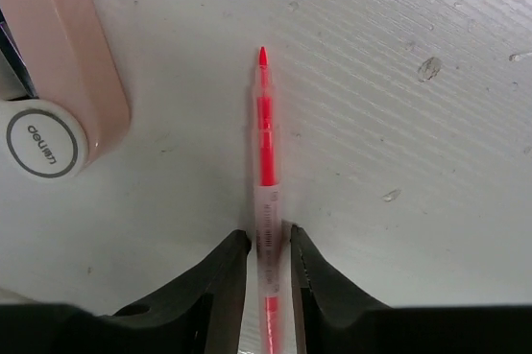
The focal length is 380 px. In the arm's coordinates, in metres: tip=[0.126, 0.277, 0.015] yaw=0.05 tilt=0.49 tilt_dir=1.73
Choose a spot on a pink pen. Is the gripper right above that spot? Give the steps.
Pink pen: pixel (267, 129)
Where the gripper would land: (267, 236)
Gap right in the image ≈ 0.001 m
Gap up in the image ≈ 0.043 m
Image right, in the arm's axes = (cos(yaw), sin(yaw)) = (cos(0.05), sin(0.05)) = (0.999, 0.050)
Image up, in the arm's axes = (-sin(yaw), cos(yaw)) = (-0.050, 0.999)
Move = gap right × image right + gap up × image up = 0.001 × (0.999, 0.050) + 0.043 × (-0.050, 0.999) = (-0.001, 0.043) m
New position = tip + move = (0.126, 0.277) + (-0.001, 0.043) = (0.125, 0.320) m
Distance to move = √((-0.001)² + 0.043²) = 0.043 m
Lined up (within 0.02 m)? 0.043 ≥ 0.02, so no
